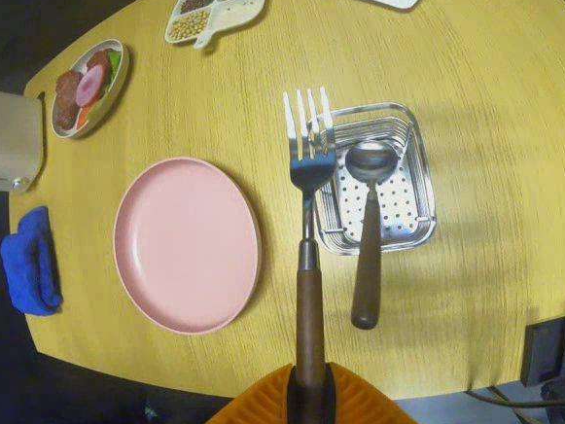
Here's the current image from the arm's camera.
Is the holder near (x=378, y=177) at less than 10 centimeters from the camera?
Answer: no
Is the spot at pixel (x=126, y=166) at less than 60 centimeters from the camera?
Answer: yes
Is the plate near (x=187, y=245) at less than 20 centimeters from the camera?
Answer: no
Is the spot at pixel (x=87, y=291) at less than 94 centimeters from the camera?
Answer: yes
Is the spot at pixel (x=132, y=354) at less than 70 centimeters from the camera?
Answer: yes
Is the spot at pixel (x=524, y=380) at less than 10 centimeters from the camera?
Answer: no
